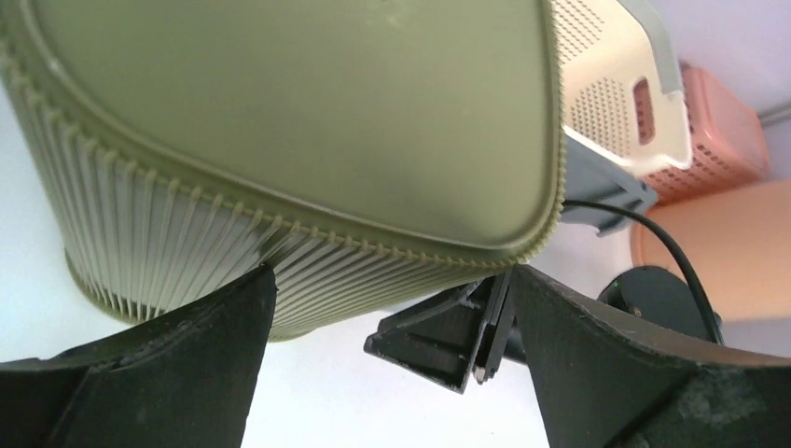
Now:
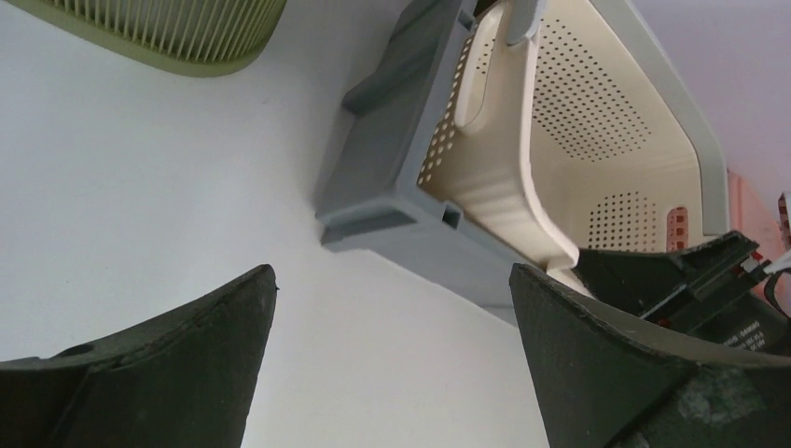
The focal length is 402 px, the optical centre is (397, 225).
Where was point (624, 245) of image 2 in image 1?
[603, 124]
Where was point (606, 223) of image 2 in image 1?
[586, 112]
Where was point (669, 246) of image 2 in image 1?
[638, 117]
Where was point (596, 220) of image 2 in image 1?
[577, 113]
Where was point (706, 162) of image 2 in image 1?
[657, 35]
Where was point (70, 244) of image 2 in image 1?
hidden
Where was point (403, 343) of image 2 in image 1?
hidden
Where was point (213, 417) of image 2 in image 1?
on the gripper
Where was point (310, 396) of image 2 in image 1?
hidden
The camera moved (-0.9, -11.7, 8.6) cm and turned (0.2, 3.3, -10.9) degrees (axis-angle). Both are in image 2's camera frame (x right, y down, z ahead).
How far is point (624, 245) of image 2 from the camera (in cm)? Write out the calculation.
Same point in image 1: (603, 124)
Lens distortion: small
Corrected for the turn = (603, 124) rotated by (-0.2, -3.3, 10.9) degrees = (589, 166)
Parallax in y = 166 - 245 = -79 px
Pixels from centre = 166 - 225 = -59 px
Depth = (focal length * move down - pixels from centre * move ahead) / parallax = (402 * (-11.7) - (-59) * 8.6) / (-79) = (-4703.4 - (-507.4)) / (-79) = -4196 / (-79) = 53.1 cm
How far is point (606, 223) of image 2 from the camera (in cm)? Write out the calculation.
Same point in image 1: (586, 112)
Lens distortion: small
Corrected for the turn = (586, 112) rotated by (-0.2, -3.3, 10.9) degrees = (576, 151)
Parallax in y = 151 - 223 = -72 px
Pixels from centre = 151 - 225 = -74 px
Depth = (focal length * move down - pixels from centre * move ahead) / parallax = (402 * (-11.7) - (-74) * 8.6) / (-72) = (-4703.4 - (-636.4)) / (-72) = -4067 / (-72) = 56.5 cm
